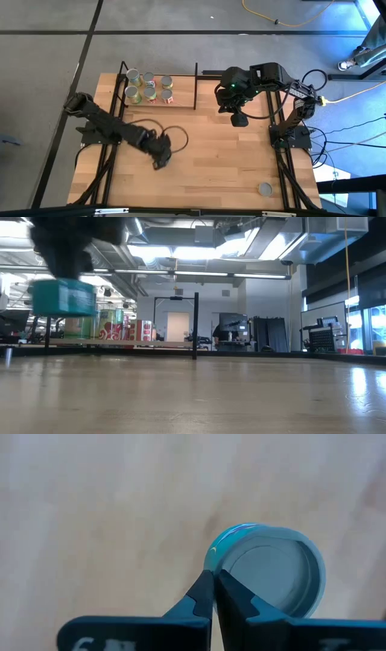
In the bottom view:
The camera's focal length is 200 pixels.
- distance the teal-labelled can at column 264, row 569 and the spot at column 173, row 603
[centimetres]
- Looks like 11.2 cm.
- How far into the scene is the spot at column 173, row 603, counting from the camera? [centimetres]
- Close to 20.4 cm.
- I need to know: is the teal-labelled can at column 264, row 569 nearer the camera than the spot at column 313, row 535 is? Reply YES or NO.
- YES
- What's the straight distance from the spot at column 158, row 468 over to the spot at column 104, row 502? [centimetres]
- ~6.1 cm
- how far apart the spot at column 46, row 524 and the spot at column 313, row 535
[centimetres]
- The distance is about 27.0 cm.
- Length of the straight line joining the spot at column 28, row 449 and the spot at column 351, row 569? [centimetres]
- I get 34.8 cm.
